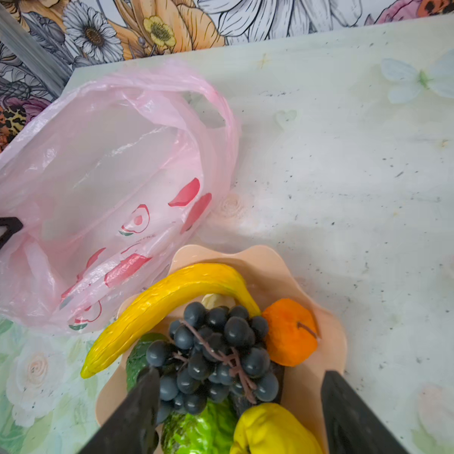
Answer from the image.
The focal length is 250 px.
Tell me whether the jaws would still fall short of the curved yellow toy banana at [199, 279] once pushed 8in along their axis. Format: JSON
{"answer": false}
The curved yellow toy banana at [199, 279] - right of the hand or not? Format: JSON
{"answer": false}
